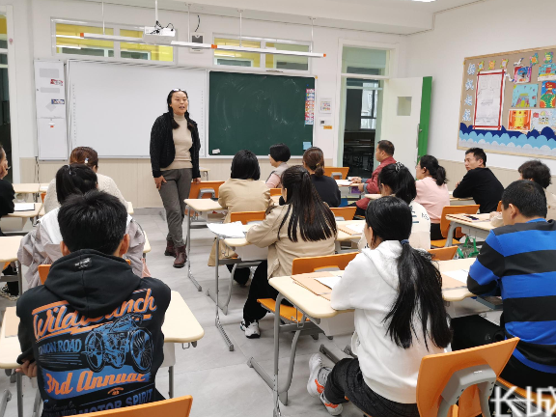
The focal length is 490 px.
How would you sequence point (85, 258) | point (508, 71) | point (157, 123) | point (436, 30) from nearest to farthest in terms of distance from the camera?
point (85, 258) < point (157, 123) < point (508, 71) < point (436, 30)

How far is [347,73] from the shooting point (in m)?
8.43

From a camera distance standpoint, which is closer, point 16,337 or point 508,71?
point 16,337

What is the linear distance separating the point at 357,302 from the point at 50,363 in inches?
39.9

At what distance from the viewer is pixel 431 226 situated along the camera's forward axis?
4.55m

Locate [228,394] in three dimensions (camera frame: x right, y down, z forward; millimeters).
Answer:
(-267, 1007, 2696)

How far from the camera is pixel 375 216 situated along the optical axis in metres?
1.84

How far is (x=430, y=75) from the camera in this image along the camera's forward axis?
8.01 metres

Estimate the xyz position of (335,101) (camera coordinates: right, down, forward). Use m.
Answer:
(0.99, -1.84, 8.35)

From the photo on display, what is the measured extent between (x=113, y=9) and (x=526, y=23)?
18.5ft

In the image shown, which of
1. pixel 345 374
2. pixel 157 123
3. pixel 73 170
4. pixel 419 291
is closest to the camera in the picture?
pixel 419 291

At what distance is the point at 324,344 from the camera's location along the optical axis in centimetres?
327

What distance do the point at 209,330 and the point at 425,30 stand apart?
21.8ft

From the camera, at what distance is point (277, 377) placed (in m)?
2.57

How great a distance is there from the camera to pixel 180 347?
328cm

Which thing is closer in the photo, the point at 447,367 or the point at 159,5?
the point at 447,367

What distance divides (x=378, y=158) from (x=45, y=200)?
3600 mm

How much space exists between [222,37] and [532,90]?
451 cm

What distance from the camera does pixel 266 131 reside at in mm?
7973

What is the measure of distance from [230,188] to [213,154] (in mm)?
3869

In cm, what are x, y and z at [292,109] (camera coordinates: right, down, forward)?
(25, -164, 806)

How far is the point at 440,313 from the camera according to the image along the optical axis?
173 centimetres

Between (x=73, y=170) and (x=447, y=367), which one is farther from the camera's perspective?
(x=73, y=170)
